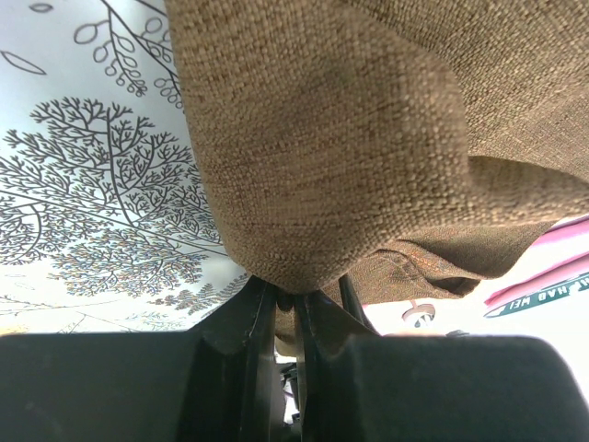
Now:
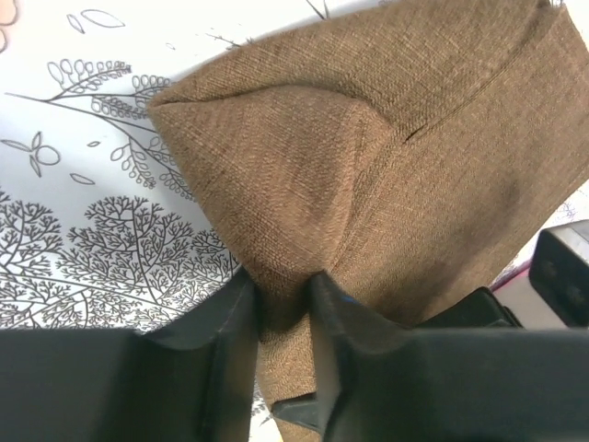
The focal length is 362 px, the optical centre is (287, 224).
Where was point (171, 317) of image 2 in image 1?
[149, 239]
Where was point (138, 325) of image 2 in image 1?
[107, 242]
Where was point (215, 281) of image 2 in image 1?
[209, 212]
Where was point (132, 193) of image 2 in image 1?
[108, 98]
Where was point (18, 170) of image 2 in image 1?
out of view
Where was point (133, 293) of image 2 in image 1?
[103, 213]
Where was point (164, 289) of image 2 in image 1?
[143, 213]
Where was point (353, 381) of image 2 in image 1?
on the gripper
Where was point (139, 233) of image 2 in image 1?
[115, 150]
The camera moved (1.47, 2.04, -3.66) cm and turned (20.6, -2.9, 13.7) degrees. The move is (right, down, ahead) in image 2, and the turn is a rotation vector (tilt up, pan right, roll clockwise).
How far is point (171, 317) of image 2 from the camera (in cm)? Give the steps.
Same point in image 1: (149, 239)
Lens distortion: small
Without the rotation = (149, 239) rotated by (-20.6, 2.9, -13.7) degrees = (181, 409)
Parallax in y = 409 - 317 = 92 px
Pixels from centre = 409 - 224 = 185 px
Depth = (focal length * move down - pixels from centre * move ahead) / parallax = (362 * 2.04 - 185 * (-3.66)) / 92 = (738.48 - (-677.1)) / 92 = 1415.58 / 92 = 15.4 cm
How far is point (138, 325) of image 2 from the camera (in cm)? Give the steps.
Same point in image 1: (107, 242)
Lens distortion: small
Without the rotation = (107, 242) rotated by (-20.6, 2.9, -13.7) degrees = (138, 423)
Parallax in y = 423 - 325 = 98 px
Pixels from centre = 423 - 224 = 199 px
Depth = (focal length * move down - pixels from centre * move ahead) / parallax = (362 * 2.04 - 199 * (-3.66)) / 98 = (738.48 - (-728.34)) / 98 = 1466.82 / 98 = 15.0 cm
